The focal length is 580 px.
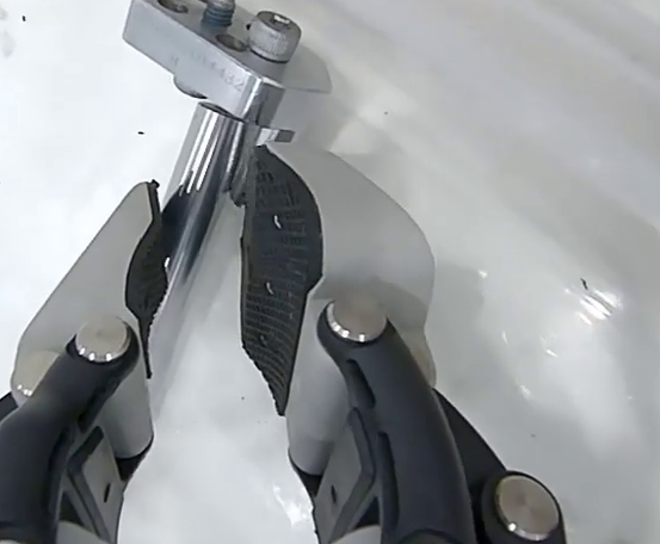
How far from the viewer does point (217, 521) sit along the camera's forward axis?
0.540 feet

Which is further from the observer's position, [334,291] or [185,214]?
[185,214]

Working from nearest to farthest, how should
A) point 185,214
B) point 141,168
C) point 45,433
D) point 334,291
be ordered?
point 45,433 < point 334,291 < point 185,214 < point 141,168

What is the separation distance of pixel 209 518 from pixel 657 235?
0.132 metres

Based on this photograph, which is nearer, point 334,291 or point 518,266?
point 334,291

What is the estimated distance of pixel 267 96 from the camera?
0.103 meters

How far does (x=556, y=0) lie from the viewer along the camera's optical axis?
0.110 meters

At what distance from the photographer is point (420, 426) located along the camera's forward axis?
0.079 meters

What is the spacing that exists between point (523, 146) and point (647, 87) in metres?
0.024

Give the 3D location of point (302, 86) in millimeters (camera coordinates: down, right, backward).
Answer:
(-35, -6, -108)

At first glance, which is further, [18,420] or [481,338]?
[481,338]

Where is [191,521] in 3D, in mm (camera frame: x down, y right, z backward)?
(71, -40, -167)

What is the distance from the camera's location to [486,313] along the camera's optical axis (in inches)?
5.13

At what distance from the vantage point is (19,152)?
0.151 m

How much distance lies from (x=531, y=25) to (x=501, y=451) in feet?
0.300

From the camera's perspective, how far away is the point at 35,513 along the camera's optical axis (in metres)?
0.063

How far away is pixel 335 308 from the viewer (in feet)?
0.294

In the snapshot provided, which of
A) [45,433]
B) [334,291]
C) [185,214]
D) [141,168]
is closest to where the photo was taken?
[45,433]

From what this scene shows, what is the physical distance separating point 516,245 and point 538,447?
4.5 cm

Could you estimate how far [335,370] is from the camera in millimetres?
85

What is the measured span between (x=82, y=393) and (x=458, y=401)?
0.286ft

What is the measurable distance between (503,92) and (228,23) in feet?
0.187

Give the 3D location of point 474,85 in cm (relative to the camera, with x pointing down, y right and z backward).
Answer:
(-3.8, 2.9, -11.7)
